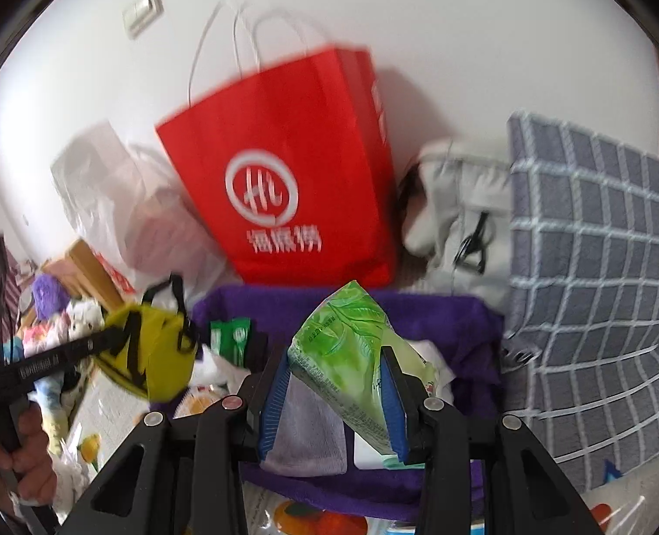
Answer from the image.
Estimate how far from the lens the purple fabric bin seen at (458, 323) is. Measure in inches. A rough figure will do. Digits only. 9
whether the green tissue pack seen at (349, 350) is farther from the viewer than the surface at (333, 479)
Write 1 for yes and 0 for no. 0
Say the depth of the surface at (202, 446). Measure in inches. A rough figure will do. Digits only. 2
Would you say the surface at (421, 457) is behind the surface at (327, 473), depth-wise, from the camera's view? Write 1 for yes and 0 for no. 0
